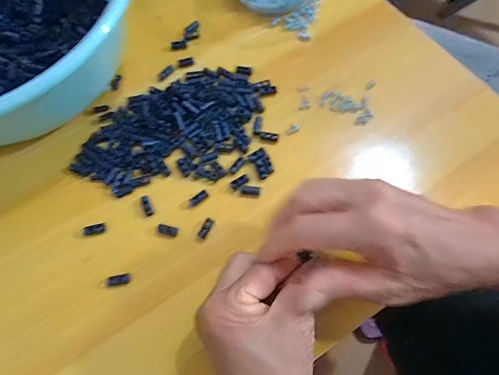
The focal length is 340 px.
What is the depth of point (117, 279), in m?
0.282
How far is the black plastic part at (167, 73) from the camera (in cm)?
36.2
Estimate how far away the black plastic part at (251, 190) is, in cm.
30.8
